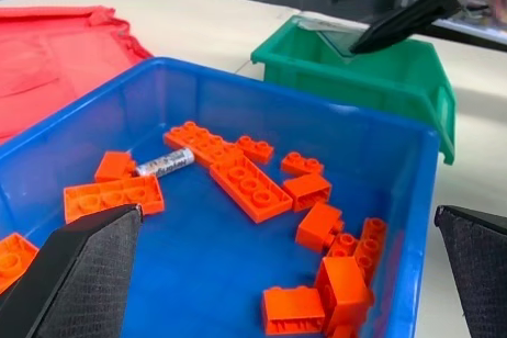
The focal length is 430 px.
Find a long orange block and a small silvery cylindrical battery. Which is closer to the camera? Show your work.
Long orange block: at (292, 311), depth ≈ 22.4 cm
Small silvery cylindrical battery: at (178, 159), depth ≈ 31.9 cm
Comparison: 22.4 < 31.9
Closer to the camera: long orange block
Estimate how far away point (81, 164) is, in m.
0.296
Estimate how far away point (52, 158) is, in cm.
27.0
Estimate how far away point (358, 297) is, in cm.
21.3
